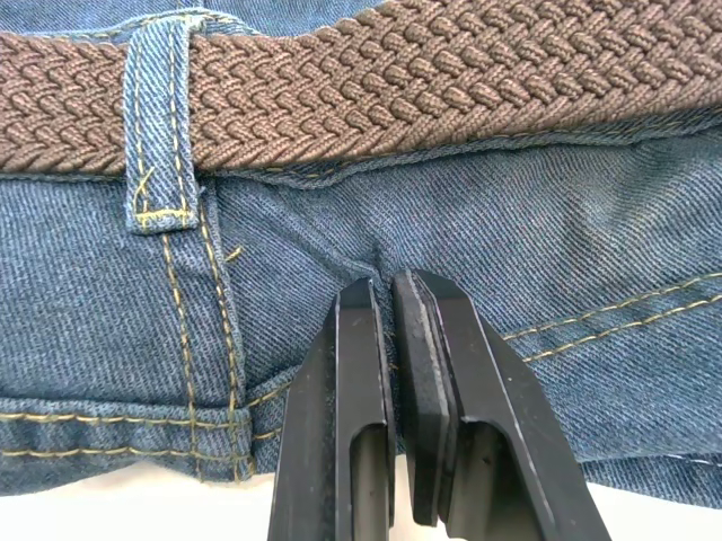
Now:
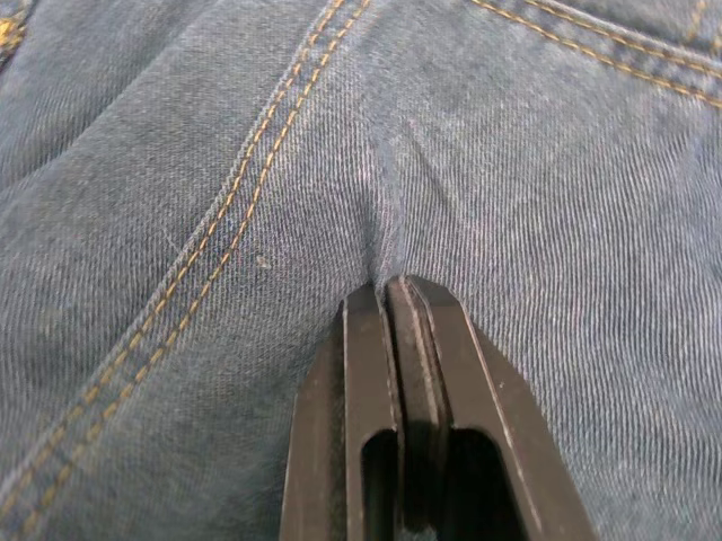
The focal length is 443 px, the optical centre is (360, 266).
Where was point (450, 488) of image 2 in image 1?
on the gripper
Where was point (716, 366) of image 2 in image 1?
out of view
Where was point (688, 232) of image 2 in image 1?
out of view
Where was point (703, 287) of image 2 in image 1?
out of view
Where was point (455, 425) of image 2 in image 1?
on the gripper
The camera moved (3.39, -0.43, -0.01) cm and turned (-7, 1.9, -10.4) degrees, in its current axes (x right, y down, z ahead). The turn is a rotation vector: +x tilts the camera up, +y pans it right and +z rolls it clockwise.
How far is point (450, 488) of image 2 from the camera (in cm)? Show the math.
In image 1: it moves with the camera, so can't triangulate
Depth ≈ 6.3 cm
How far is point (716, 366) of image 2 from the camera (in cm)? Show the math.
In image 1: out of view, so can't triangulate
Depth ≈ 8.7 cm
